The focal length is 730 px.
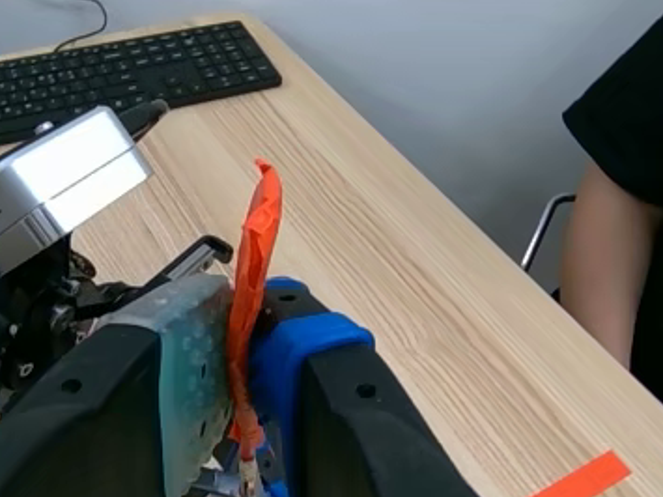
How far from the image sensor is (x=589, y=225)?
724 mm

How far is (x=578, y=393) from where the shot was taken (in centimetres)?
53.3

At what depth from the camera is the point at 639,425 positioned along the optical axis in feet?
1.702

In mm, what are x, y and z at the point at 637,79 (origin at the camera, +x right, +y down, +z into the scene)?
(271, -149, 661)

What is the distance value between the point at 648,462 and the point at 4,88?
0.647m

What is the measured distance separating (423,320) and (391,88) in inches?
17.29

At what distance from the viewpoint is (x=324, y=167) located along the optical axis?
69.7 centimetres

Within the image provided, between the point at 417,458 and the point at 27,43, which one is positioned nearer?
the point at 417,458

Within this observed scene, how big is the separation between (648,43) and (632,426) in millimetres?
339

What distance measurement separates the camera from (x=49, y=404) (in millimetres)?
82

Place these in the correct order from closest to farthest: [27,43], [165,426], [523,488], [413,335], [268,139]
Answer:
[165,426]
[523,488]
[413,335]
[268,139]
[27,43]

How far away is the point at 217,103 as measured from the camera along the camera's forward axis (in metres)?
0.754

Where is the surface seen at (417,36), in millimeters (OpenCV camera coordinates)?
(101, -249, 879)

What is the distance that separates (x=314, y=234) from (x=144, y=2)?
456 mm

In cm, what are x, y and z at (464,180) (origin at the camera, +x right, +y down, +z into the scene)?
(17.8, -9.1, 100.1)

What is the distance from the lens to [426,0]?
0.850m

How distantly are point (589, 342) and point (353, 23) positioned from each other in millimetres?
492

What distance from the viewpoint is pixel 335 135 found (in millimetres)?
735

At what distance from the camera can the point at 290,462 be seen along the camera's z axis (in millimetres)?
106

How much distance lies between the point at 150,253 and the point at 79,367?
0.513 meters

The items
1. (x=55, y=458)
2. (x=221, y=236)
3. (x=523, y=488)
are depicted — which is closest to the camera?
(x=55, y=458)
